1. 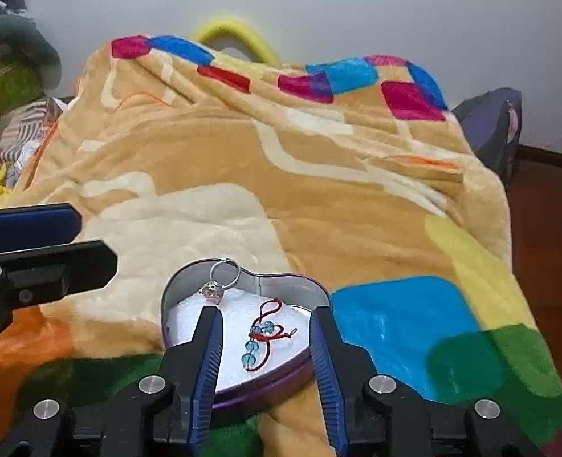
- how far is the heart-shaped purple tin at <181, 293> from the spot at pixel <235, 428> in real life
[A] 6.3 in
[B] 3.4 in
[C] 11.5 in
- [B]
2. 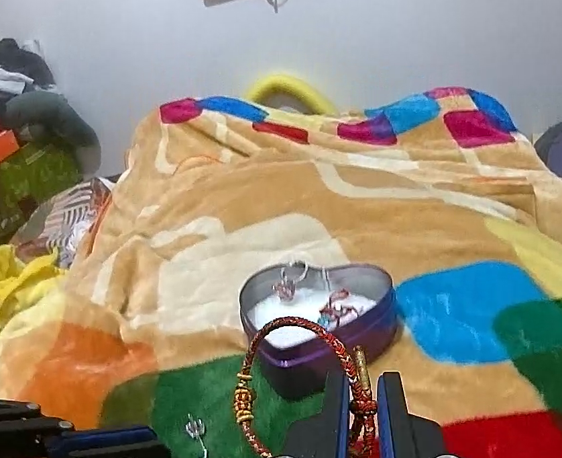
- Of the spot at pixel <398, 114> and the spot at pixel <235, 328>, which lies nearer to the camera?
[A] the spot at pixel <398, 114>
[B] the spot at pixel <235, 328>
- [B]
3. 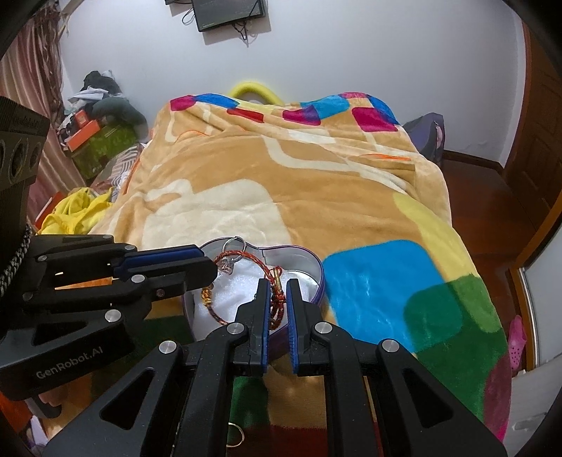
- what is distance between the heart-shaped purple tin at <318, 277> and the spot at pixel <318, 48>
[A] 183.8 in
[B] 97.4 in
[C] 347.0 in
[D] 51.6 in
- [D]
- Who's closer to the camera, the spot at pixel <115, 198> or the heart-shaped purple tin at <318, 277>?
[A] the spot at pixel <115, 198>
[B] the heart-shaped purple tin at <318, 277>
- [B]
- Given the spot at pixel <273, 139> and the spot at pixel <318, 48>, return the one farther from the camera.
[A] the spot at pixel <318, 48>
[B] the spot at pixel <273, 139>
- [A]
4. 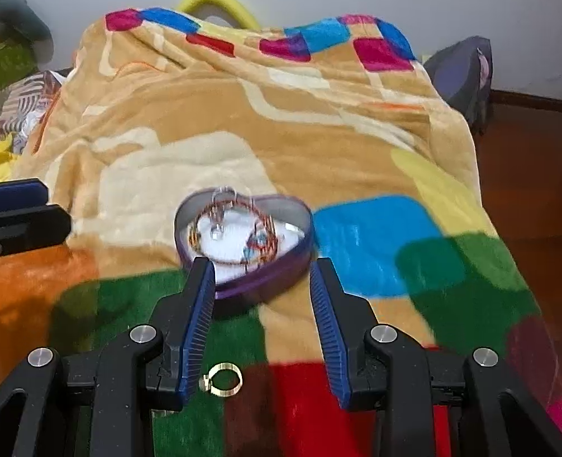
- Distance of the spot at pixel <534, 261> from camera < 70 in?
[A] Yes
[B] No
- [A]
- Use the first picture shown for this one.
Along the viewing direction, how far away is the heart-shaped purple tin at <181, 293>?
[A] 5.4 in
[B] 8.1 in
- [B]
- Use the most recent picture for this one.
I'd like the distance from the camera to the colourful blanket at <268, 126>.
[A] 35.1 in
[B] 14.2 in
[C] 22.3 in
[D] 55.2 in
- [B]
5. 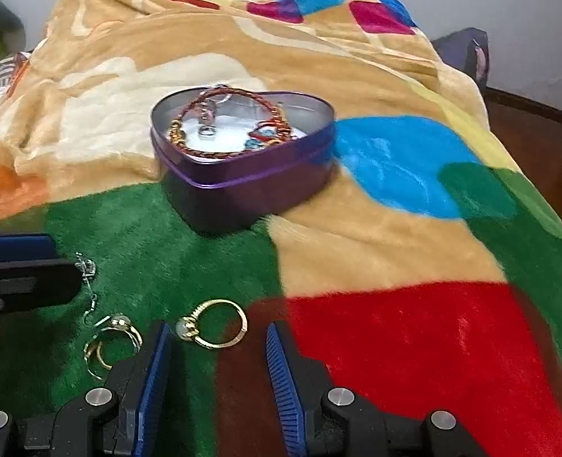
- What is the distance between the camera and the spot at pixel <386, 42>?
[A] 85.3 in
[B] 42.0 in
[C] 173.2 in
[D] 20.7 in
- [D]
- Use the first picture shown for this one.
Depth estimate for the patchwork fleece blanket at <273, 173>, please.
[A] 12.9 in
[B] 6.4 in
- [A]
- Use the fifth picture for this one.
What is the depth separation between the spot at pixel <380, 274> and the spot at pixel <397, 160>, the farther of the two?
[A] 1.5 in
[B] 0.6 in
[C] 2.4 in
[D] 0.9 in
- [C]
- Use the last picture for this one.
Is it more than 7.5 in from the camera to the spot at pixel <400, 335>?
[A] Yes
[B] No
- [B]
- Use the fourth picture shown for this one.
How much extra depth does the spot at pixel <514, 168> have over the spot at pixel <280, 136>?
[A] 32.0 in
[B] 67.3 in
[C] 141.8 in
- [A]
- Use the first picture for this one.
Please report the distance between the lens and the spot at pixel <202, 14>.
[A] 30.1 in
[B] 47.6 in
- [B]
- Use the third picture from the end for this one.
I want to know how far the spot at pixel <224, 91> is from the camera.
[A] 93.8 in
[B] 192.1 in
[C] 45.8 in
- [C]
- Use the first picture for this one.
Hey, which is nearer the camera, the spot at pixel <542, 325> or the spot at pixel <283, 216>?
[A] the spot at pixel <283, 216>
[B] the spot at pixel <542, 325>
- [A]
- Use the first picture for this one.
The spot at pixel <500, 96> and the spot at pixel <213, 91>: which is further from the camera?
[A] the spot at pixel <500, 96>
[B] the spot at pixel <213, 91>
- [A]
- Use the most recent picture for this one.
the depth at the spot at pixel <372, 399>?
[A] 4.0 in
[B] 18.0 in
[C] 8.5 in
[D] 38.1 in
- [A]
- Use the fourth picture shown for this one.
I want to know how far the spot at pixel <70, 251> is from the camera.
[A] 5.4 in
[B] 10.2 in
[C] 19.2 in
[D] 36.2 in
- [B]
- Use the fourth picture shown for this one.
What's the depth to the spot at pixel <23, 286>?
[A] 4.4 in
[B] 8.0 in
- [B]
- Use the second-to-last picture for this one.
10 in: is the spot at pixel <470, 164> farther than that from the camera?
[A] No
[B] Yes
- [B]
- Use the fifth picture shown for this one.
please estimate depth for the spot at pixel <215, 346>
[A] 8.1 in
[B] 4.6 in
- [B]
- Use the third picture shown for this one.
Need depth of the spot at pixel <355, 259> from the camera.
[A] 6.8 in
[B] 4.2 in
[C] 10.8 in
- [A]
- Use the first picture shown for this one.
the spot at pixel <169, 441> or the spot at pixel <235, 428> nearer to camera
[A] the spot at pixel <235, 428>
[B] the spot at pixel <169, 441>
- [B]
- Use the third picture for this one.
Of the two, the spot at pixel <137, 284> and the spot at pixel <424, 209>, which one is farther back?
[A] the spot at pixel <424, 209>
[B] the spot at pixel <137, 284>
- [A]
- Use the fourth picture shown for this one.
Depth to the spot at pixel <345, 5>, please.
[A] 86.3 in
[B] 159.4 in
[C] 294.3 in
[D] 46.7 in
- [D]
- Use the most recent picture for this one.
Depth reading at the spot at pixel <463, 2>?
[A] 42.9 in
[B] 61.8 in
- [A]
